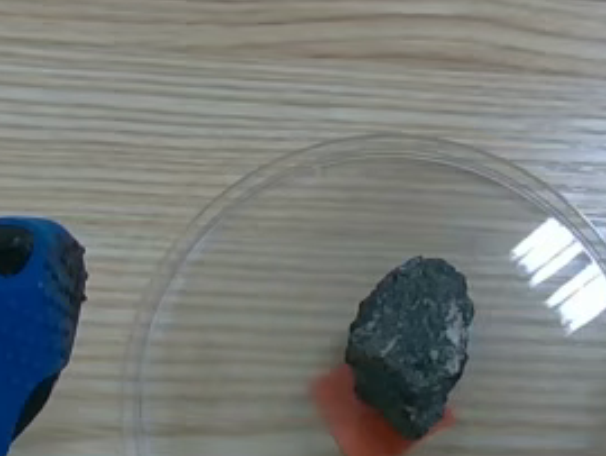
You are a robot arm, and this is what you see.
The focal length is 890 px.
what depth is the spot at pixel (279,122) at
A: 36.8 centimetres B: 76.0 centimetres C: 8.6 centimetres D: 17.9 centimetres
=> D
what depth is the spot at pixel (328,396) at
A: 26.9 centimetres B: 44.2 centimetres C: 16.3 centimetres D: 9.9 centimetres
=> C
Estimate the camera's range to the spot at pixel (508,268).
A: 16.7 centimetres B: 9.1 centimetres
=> A
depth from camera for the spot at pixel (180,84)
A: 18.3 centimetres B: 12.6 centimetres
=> A
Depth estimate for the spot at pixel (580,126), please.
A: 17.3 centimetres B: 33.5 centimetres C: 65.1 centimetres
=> A
